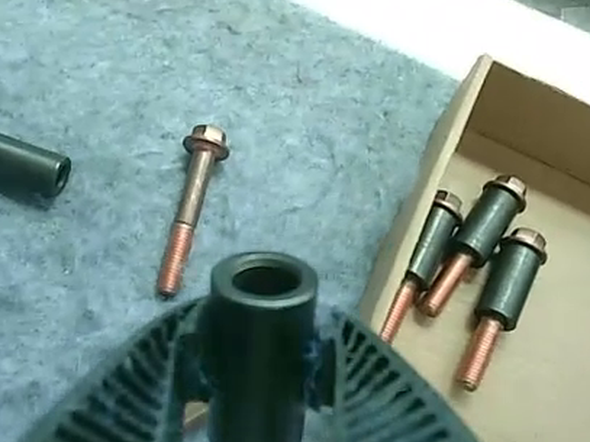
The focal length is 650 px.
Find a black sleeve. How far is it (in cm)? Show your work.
Location: (266, 390)
Endpoints: (199, 359), (315, 359)
Size in pixels = 315 - 199 = 116 px
Real size ~ 2.0 cm
Depth = focal length * real size / size in pixels = 650 * 2.0 / 116 = 11.2 cm
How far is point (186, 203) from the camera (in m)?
0.276
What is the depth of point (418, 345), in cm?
27.5
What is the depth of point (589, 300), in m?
0.298
